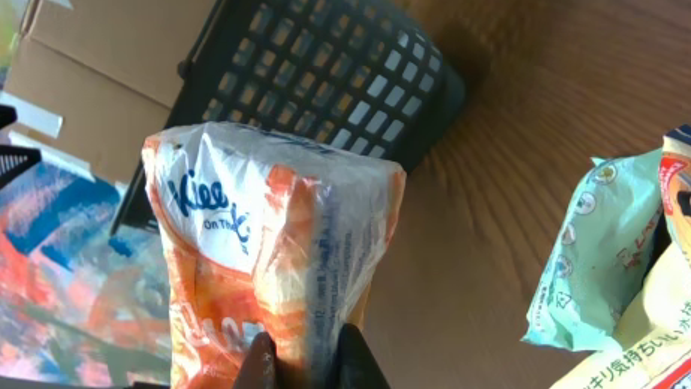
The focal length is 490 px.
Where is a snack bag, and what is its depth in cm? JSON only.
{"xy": [590, 286], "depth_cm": 24.4}
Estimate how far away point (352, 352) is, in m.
0.075
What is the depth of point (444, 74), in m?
0.515
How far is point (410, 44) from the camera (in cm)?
49.2
